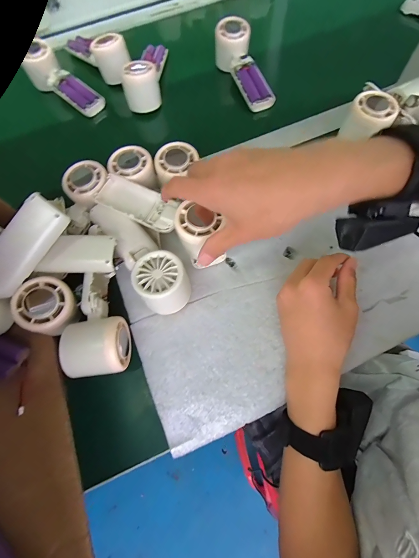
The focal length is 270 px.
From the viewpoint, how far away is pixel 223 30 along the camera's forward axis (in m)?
0.439

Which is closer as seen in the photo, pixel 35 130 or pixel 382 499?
pixel 382 499

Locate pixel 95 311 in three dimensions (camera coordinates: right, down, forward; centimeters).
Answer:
(-12.1, 3.5, 28.4)

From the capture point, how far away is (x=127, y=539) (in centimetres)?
80.9

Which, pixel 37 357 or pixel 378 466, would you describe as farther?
pixel 37 357

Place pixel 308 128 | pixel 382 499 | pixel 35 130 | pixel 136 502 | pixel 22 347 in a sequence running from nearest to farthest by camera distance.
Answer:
1. pixel 382 499
2. pixel 22 347
3. pixel 308 128
4. pixel 35 130
5. pixel 136 502

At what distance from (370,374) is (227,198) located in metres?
0.345

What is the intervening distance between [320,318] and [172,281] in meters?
0.144

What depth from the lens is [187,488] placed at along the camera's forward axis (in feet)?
3.054

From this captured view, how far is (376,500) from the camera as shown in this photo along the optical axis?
24.5 cm

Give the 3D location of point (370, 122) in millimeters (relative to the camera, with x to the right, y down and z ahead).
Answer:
(206, -201, 343)

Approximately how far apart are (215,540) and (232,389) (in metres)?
0.924

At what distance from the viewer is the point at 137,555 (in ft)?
2.583

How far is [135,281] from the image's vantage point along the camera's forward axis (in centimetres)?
27.3

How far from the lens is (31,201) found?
0.256m

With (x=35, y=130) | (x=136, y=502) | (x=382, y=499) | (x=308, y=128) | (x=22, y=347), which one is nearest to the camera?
(x=382, y=499)

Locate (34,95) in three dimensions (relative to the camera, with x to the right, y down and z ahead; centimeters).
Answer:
(-32.4, -33.9, 49.5)

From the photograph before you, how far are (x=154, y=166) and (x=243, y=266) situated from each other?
0.173 metres

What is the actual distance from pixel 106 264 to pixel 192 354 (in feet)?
0.438

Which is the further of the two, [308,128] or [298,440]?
[308,128]

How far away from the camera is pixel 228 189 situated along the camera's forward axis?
0.205 metres

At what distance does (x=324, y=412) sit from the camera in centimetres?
24.1

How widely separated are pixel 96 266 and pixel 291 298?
8.04 inches
